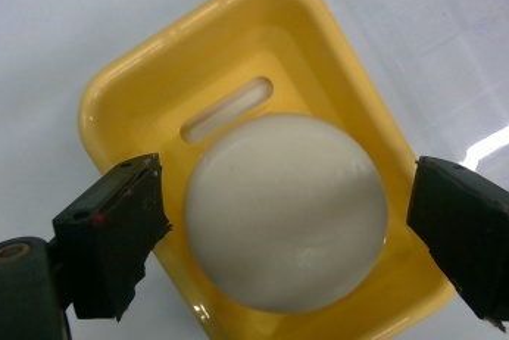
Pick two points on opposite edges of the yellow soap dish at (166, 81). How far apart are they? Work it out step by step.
True size ~ 8.9 cm
Edges: (159, 259), (388, 112)
Apparent size = sqrt((388 - 159)**2 + (259 - 112)**2) = 272 px
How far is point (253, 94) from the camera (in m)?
0.13
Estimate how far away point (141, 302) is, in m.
0.14
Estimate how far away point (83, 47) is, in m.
0.14
